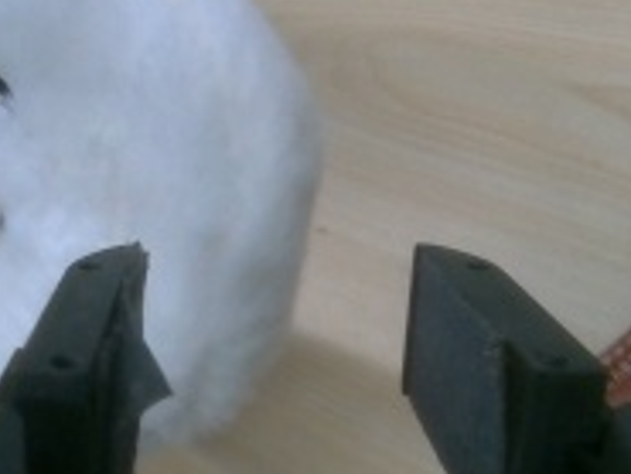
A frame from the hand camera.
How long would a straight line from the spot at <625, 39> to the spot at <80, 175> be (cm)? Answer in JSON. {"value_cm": 16.6}
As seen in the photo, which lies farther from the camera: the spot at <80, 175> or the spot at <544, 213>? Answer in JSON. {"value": "spot at <544, 213>"}
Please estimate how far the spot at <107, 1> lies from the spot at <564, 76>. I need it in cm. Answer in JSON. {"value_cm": 14.4}
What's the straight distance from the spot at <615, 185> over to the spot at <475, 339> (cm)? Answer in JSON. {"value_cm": 14.3}
